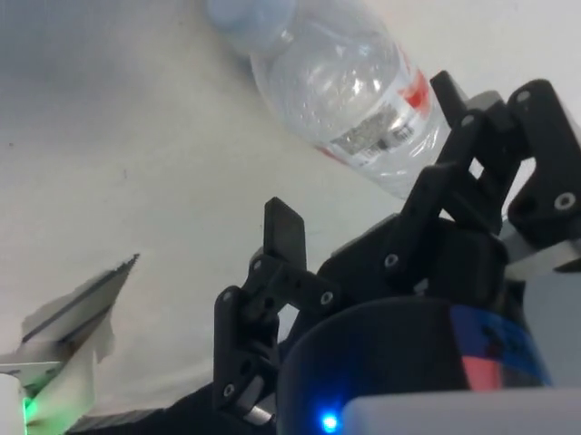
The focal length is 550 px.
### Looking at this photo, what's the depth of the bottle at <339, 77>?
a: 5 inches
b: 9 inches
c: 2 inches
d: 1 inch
b

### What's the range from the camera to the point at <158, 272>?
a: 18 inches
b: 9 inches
a

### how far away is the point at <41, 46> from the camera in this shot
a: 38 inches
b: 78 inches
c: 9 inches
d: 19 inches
c

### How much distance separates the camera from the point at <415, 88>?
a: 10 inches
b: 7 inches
a

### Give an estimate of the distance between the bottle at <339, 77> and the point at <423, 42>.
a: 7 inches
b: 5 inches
b

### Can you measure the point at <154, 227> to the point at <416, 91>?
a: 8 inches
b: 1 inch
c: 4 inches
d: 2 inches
a

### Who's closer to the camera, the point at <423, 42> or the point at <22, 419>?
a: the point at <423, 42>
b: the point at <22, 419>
a

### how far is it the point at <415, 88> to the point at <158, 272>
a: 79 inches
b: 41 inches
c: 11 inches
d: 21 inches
c

